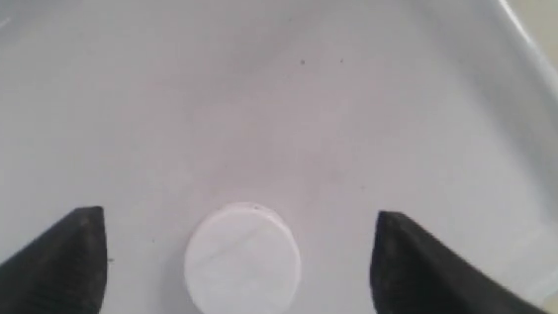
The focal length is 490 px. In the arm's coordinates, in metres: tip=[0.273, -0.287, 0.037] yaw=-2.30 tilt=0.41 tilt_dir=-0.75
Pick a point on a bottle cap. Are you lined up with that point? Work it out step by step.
Bottle cap: pixel (242, 264)
Going straight down, the gripper lands at: (243, 217)
Gap right in the picture ~ -0.001 m
Gap up in the picture ~ -0.016 m
Picture right, in the arm's axes = (cos(yaw), sin(yaw)) = (cos(-2.30), sin(-2.30)) = (-0.666, -0.746)
Picture up, in the arm's axes = (-sin(yaw), cos(yaw)) = (0.746, -0.666)
Move = gap right * picture right + gap up * picture up = -0.001 * (-0.666, -0.746) + (-0.016) * (0.746, -0.666) = (-0.011, 0.011) m
Target = tip + move = (0.273, -0.287) + (-0.011, 0.011) = (0.262, -0.276) m
Length of the move = sqrt((-0.011)**2 + 0.011**2) = 0.016 m
Lined up (within 0.02 m)? 0.016 < 0.02, so yes
